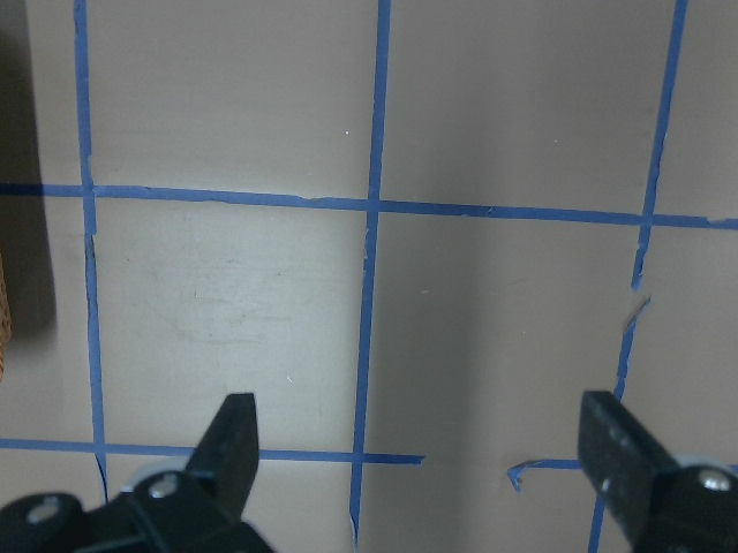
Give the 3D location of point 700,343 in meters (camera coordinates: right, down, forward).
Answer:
(0.298, 0.063, 0.486)

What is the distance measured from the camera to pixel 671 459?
0.106 metres

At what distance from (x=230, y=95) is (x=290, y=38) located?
6.8cm

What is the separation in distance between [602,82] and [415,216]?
19.5cm

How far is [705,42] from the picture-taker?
0.452m

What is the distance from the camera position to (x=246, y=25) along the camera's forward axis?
437 mm

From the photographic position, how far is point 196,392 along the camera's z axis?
479mm

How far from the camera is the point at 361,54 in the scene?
44.3 cm

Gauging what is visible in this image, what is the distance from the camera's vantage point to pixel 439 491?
497 mm

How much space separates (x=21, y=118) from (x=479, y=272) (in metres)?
0.408

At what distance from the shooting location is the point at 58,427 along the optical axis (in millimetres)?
480

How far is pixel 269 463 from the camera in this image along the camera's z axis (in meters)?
0.490

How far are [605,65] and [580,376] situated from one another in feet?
0.895

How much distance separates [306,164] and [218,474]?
0.375 meters

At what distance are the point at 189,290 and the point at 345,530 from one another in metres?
0.265

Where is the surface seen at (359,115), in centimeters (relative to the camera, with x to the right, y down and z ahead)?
(-1.3, -13.5, 45.0)

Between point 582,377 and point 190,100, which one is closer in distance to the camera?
point 190,100

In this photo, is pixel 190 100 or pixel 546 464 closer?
pixel 190 100

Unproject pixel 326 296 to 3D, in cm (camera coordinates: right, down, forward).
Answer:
(-4.2, 1.9, 47.0)

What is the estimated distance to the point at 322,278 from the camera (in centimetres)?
46.8
